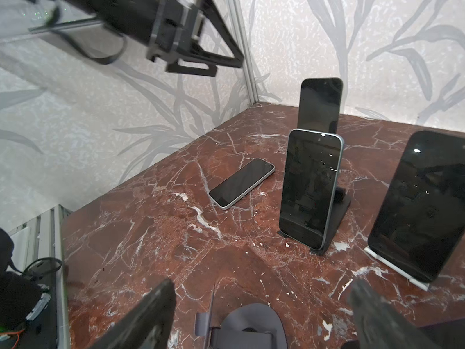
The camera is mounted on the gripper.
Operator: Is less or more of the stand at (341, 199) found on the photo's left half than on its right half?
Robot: less
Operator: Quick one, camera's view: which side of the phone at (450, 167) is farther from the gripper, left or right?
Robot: right
